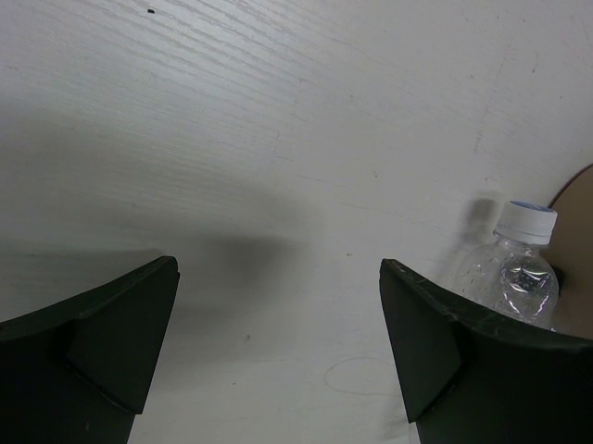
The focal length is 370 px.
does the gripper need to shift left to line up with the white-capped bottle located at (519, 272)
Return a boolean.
False
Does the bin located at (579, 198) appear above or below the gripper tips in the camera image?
Above.
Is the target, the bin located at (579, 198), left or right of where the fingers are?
Right.
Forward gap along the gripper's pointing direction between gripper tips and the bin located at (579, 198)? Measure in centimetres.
11.0 centimetres.
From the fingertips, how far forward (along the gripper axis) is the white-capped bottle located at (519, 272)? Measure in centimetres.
4.4 centimetres.
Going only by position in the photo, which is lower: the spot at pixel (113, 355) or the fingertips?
The spot at pixel (113, 355).
